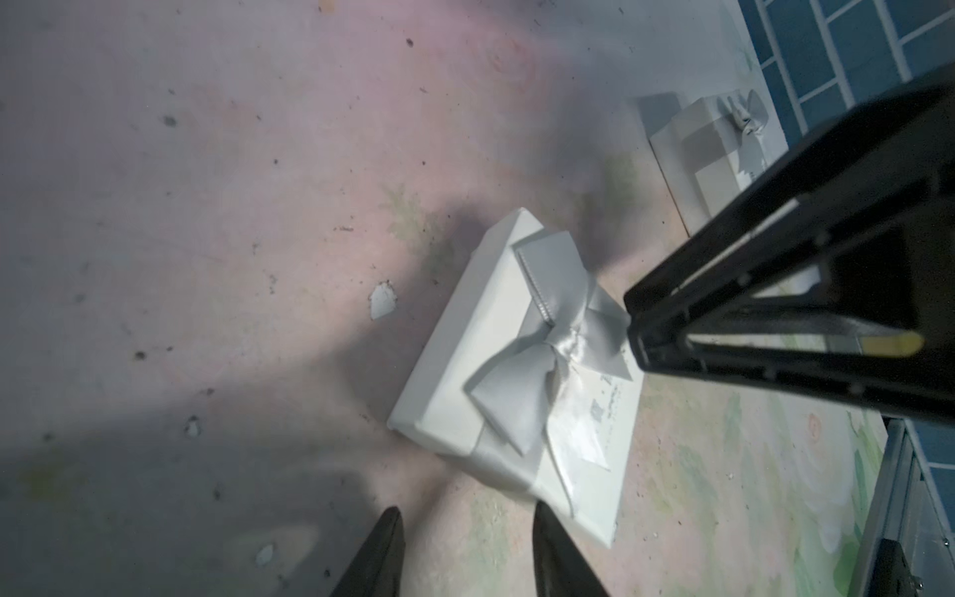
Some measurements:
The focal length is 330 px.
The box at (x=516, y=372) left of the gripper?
No
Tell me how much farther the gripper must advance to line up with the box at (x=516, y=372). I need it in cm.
1.4 cm more.
